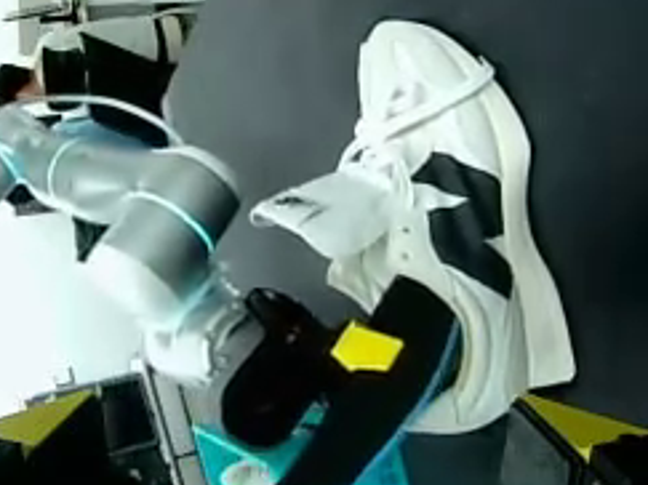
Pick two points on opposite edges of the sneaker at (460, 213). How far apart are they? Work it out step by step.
Actual span ≈ 14.5 cm
Edge pixels: (353, 297), (530, 159)
Span in the image = sqrt((530 - 353)^2 + (297 - 159)^2) = 224 px
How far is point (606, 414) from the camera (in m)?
0.306
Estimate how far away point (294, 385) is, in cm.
39.9
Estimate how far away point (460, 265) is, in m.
0.319
